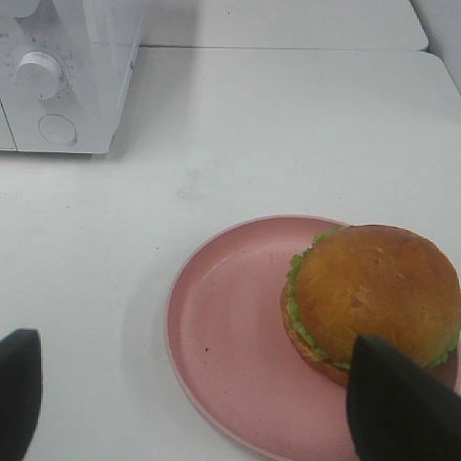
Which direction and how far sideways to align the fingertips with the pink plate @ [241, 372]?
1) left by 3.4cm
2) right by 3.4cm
2
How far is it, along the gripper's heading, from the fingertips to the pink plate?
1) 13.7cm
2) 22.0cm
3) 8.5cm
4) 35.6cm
2
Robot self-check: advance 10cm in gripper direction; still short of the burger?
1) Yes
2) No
1
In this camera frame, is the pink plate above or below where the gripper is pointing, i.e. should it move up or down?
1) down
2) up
1
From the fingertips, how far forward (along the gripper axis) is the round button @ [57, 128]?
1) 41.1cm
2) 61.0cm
1
